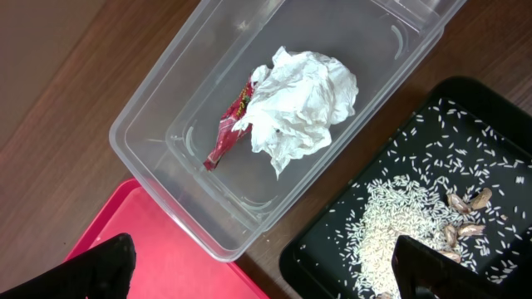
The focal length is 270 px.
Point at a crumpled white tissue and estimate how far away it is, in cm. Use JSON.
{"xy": [300, 108], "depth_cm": 29.4}
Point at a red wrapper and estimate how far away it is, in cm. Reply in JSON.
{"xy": [226, 136], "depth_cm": 33.0}
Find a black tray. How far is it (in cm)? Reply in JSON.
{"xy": [499, 169], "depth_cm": 27.2}
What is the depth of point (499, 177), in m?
0.271
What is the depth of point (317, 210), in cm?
31.8
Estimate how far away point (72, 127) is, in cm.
42.2
